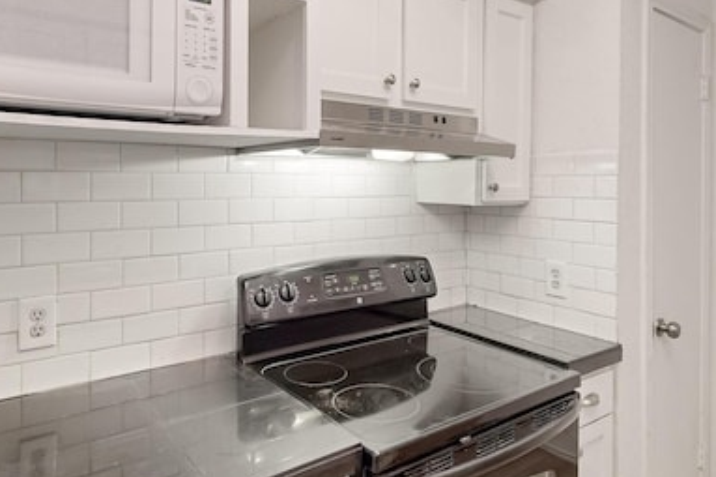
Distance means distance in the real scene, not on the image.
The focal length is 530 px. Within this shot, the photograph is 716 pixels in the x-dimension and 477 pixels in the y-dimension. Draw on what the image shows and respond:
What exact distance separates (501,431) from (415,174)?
101 centimetres

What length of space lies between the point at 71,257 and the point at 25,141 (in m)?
0.30

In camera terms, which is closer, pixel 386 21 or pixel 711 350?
pixel 386 21

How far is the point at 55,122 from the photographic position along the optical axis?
2.87 ft

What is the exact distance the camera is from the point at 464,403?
134 centimetres

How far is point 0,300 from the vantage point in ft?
3.98

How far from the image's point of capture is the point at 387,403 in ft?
4.38

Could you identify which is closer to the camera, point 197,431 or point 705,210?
point 197,431

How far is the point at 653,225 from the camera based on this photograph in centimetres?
197

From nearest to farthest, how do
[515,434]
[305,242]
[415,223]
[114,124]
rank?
[114,124] < [515,434] < [305,242] < [415,223]

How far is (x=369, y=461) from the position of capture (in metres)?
1.10

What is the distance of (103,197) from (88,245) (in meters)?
0.13

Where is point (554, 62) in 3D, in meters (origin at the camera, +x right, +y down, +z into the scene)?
(0.72, -0.65, 1.94)

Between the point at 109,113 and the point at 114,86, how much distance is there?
0.06 meters

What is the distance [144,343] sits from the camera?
1.43 metres

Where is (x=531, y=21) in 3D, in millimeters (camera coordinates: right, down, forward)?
(655, -825, 1975)

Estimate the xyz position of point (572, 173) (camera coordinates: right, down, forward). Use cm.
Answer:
(76, -24, 191)

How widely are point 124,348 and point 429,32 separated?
1285mm

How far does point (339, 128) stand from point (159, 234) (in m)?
0.57

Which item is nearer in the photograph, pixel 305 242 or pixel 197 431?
pixel 197 431

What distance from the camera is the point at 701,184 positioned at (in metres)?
2.25

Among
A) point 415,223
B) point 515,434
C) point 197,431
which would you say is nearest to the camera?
point 197,431

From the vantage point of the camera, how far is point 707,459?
2.43m
